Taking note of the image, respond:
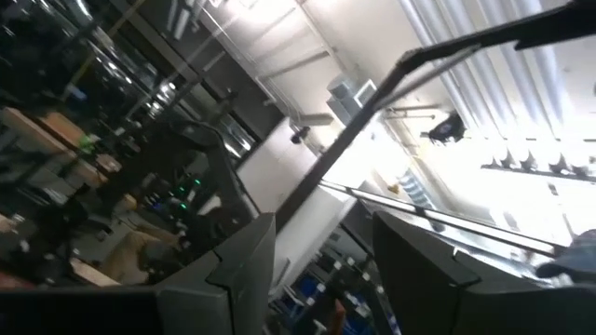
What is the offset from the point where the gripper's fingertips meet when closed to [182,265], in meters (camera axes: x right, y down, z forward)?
(-0.224, 0.153, 0.436)

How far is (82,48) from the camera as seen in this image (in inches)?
161.81

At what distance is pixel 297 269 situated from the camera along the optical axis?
15.828 feet

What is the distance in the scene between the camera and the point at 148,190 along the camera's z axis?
224.2 centimetres

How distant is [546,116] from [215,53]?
14.487ft

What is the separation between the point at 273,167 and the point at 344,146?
4.31 metres

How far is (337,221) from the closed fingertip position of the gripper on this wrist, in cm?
502.4

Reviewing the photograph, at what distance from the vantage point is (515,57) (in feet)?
5.76

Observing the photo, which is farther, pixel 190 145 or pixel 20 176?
pixel 20 176

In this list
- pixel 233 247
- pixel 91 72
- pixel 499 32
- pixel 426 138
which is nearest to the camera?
pixel 233 247

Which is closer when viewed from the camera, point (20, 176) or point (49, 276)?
point (49, 276)

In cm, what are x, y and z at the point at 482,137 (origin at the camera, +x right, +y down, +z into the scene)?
(142.1, -26.0, 232.7)

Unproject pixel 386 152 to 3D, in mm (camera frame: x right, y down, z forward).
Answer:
(1056, -228, 3708)

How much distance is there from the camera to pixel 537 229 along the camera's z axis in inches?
107.06

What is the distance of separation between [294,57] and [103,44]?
2737 mm

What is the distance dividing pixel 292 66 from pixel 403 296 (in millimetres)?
4310

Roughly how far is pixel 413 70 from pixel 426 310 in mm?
952

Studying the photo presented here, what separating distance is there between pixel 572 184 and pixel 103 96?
529.4 centimetres

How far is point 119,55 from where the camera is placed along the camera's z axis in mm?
4304

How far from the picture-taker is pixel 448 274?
0.06 metres

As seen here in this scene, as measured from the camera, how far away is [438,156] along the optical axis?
3.39m

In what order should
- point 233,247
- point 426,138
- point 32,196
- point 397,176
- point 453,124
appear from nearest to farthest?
point 233,247
point 32,196
point 453,124
point 426,138
point 397,176

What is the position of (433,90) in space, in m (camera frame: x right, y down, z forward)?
(1.284, -0.769, 2.887)

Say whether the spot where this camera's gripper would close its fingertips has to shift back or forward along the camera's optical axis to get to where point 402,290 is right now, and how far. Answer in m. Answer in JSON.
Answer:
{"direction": "back", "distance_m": 0.027}

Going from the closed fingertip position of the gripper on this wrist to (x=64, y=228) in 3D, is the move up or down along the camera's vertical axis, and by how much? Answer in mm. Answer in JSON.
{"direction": "down", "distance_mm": 95}

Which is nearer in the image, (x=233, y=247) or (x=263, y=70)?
(x=233, y=247)

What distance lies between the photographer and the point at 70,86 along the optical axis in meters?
4.08
